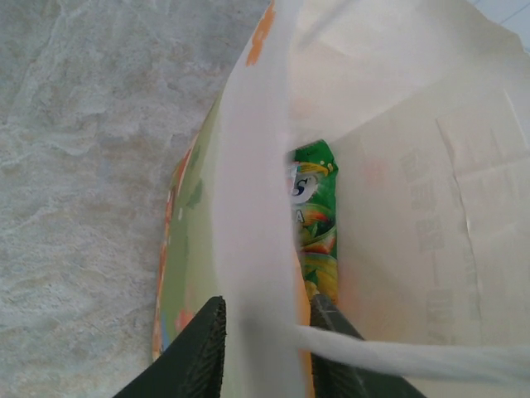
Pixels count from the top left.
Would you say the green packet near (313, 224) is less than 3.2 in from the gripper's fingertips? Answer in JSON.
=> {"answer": false}
